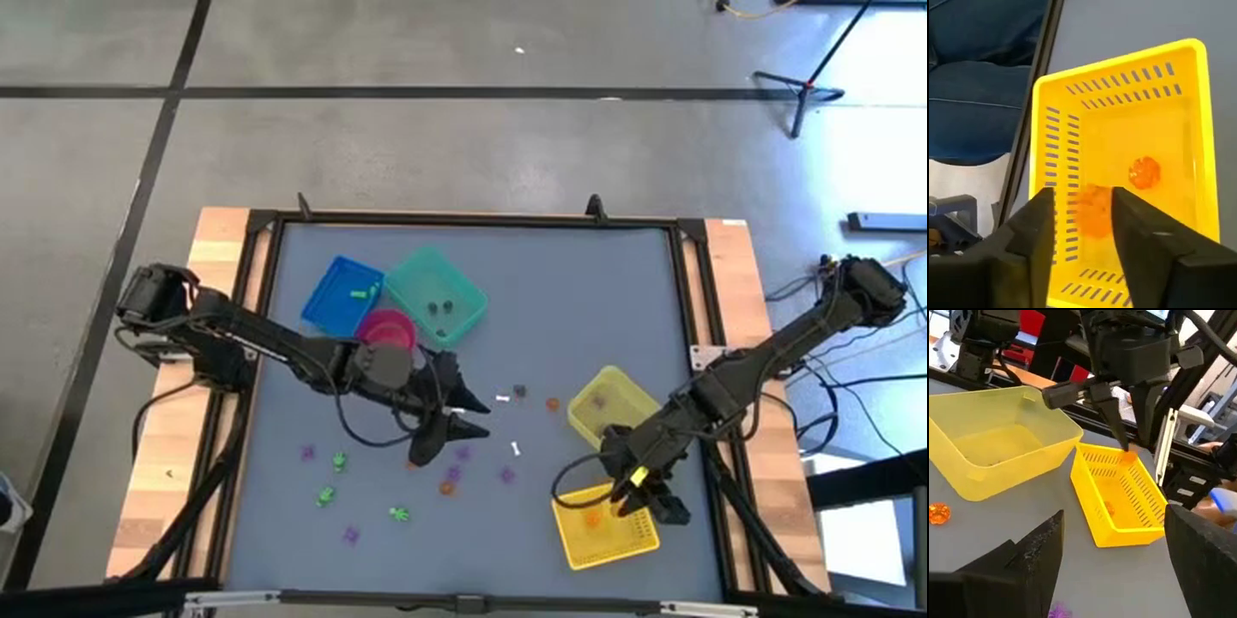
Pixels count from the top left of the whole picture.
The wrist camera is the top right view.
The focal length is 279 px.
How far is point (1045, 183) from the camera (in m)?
0.199
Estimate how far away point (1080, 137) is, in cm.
23.2
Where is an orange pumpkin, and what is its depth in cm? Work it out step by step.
Pixel: (1095, 210)
Opposite edges: (1093, 183), (1093, 238)
Apparent size = 238 − 183 = 55 px
Actual size ≈ 4.2 cm
Distance = focal length × actual size / apparent size = 279 × 4.2 / 55 = 21.3 cm
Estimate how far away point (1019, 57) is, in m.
0.591
